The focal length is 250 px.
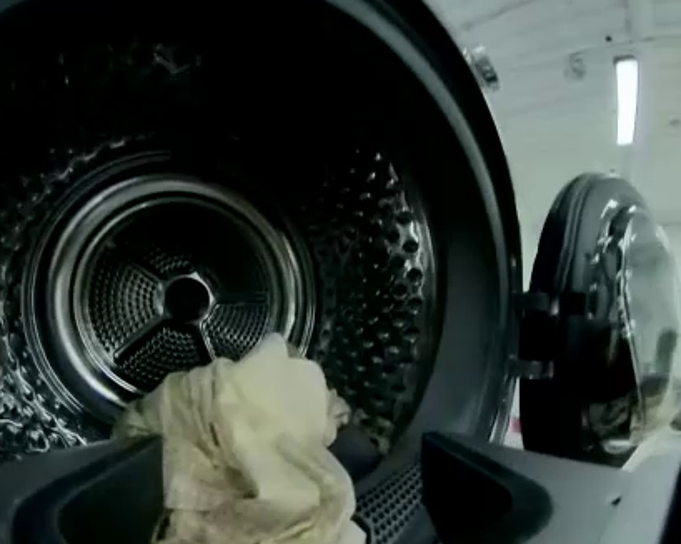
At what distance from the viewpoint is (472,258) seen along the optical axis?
242 millimetres

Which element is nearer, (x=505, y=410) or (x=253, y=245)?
(x=505, y=410)

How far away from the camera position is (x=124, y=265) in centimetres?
35.7

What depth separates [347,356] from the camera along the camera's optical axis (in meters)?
0.49

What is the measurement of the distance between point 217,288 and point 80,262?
0.27 m

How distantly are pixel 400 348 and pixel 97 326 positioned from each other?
534 mm

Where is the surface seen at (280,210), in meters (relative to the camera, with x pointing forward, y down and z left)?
(0.547, -0.139, 0.129)

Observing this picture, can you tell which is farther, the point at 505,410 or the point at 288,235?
the point at 288,235

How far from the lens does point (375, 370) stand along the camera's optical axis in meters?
0.42

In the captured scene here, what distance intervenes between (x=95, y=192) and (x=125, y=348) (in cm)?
28.8

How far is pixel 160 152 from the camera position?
375 millimetres

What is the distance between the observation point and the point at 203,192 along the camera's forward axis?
46.1 centimetres

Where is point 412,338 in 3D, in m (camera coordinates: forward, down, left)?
(0.390, 0.103, -0.116)

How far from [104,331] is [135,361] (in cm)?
8.2

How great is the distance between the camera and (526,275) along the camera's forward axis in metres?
0.25

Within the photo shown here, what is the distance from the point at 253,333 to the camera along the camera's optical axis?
52.7 centimetres

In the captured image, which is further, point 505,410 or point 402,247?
point 402,247
